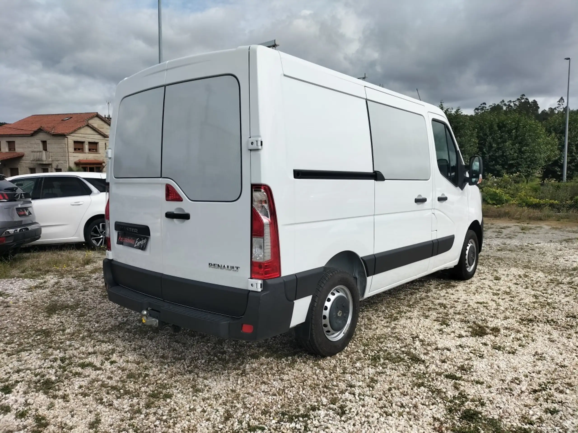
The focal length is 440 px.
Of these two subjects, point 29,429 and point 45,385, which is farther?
point 45,385

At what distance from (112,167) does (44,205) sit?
459 centimetres

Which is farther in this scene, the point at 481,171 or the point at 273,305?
the point at 481,171

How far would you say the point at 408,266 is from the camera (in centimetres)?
464

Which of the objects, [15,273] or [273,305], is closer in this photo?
[273,305]

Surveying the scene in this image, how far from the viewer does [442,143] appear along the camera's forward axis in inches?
207

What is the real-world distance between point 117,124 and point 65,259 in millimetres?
4313

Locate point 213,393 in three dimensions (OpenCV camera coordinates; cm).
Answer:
(-55, 127, 315)

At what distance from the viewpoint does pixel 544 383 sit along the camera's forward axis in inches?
128

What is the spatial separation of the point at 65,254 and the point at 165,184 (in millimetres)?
5258

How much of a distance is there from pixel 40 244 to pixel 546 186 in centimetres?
1657

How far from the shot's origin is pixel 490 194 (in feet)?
53.9

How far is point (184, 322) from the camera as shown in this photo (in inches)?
126

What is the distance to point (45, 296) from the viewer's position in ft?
17.9

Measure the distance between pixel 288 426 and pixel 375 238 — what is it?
6.18 feet

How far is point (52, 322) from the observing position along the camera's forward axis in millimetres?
4562

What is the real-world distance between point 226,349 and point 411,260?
2.13 m

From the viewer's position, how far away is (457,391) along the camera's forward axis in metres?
3.13

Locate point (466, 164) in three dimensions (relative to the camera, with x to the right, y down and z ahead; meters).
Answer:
(2.42, -0.71, 5.97)

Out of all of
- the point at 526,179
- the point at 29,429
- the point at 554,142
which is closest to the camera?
the point at 29,429

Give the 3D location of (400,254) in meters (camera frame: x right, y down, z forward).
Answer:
(1.13, 0.38, 4.42)

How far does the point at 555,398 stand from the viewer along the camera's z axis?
3049mm

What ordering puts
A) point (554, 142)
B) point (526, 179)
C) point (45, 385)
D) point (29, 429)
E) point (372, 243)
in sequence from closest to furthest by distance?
point (29, 429) < point (45, 385) < point (372, 243) < point (526, 179) < point (554, 142)
